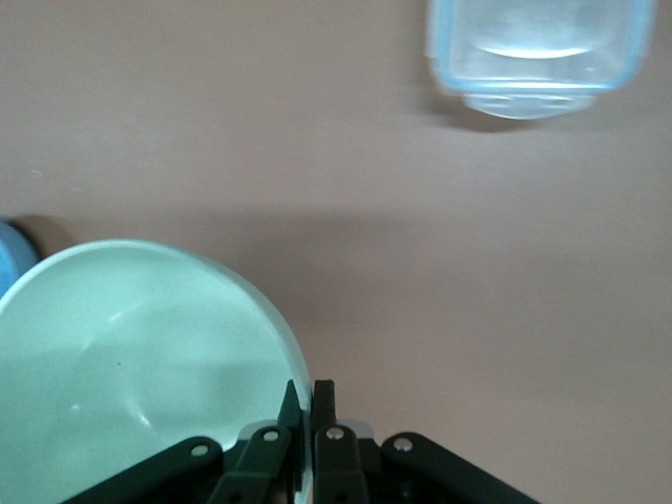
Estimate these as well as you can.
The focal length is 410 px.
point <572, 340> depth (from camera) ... 37 centimeters.
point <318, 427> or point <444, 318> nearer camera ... Point <318, 427>.
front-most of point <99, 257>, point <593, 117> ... Point <99, 257>.
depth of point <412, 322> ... 39 centimeters.
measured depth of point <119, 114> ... 41 centimeters.
